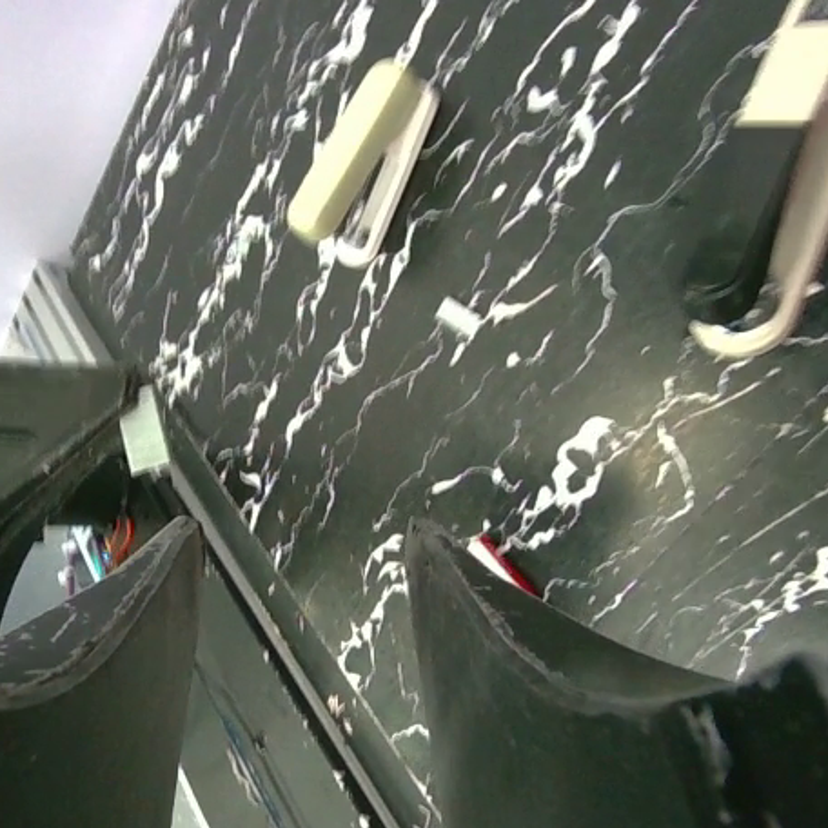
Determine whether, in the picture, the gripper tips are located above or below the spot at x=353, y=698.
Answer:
Above.
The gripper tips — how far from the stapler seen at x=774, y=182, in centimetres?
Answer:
20.2cm.
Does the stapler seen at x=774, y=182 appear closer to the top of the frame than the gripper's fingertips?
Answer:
Yes.
